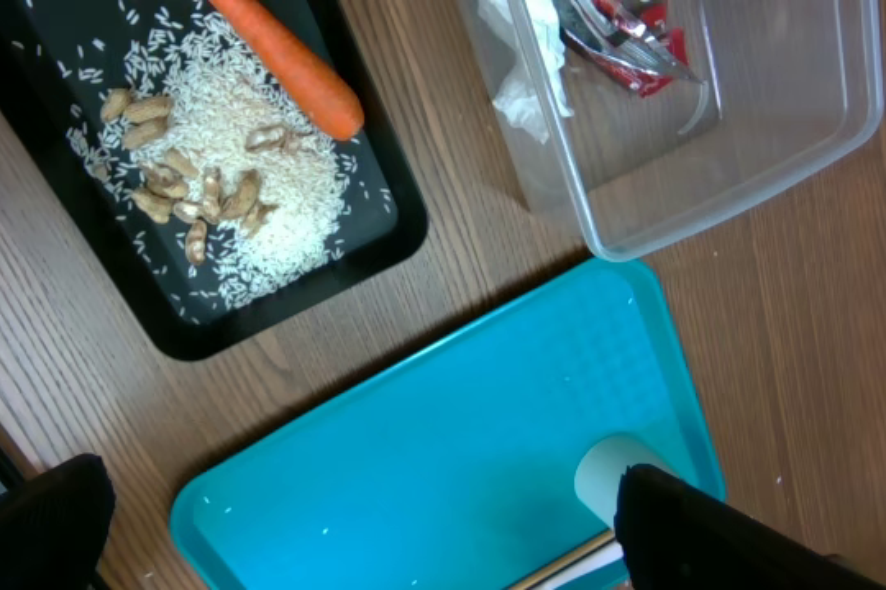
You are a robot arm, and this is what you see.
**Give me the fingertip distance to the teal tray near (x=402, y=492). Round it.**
36 centimeters.

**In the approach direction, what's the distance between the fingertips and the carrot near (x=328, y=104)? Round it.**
26 centimeters along the approach axis.

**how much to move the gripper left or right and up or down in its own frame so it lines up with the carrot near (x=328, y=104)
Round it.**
Shift 2 centimeters left and 4 centimeters up.

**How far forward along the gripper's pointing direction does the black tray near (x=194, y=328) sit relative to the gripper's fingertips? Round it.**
About 24 centimeters, forward only.

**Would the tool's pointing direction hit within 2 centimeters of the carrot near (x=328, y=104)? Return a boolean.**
False

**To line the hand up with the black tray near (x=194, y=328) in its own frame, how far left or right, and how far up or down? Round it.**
Move 12 centimeters left and 11 centimeters down.

